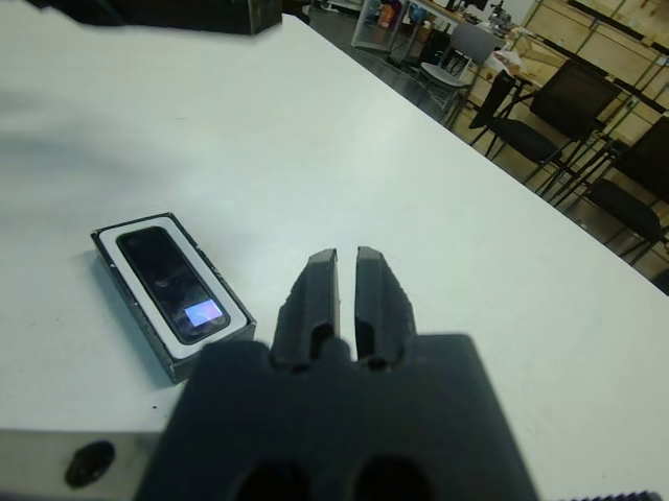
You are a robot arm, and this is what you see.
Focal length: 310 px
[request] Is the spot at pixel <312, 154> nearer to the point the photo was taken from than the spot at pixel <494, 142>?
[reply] Yes.
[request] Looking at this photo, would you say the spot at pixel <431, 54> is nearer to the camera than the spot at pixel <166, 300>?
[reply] No.
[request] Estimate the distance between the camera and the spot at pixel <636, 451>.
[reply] About 24.2 centimetres.
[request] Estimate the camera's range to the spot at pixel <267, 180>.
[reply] About 31.4 centimetres.
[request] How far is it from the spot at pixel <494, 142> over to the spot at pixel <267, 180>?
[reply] About 284.2 centimetres.
